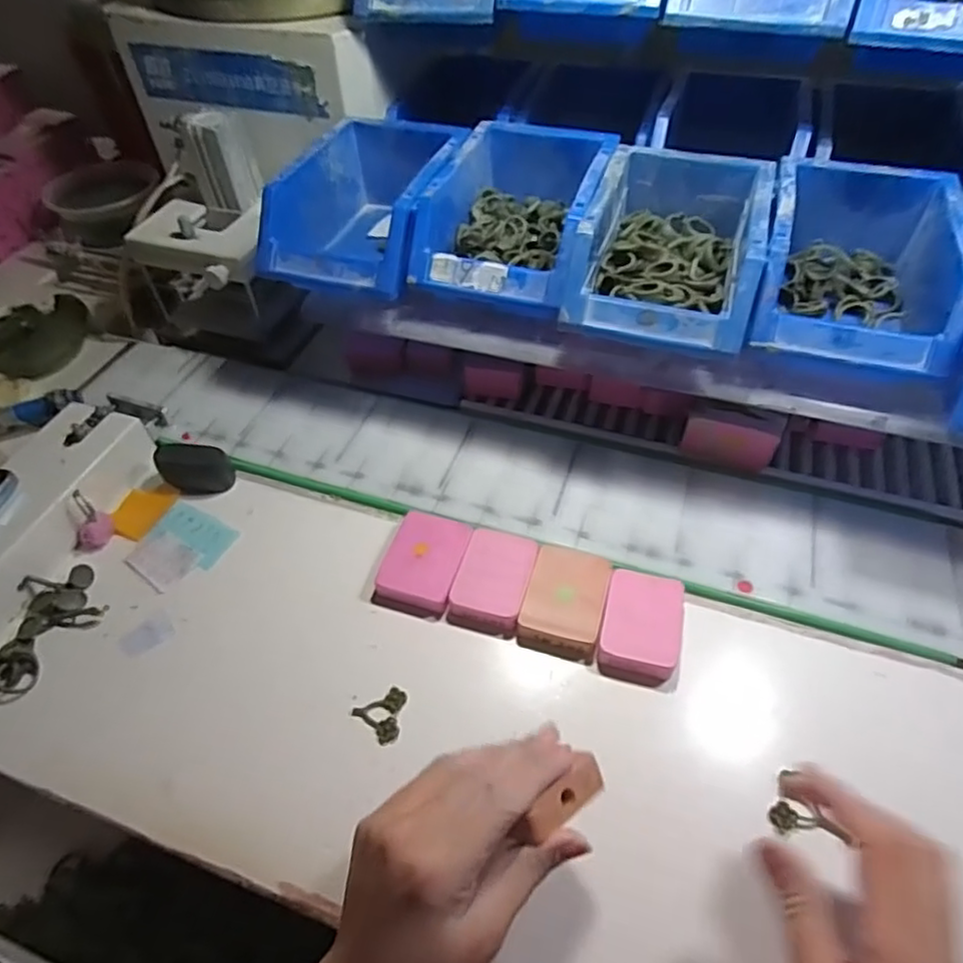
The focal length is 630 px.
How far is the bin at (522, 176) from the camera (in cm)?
51.7
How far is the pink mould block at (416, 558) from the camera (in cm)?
46.8
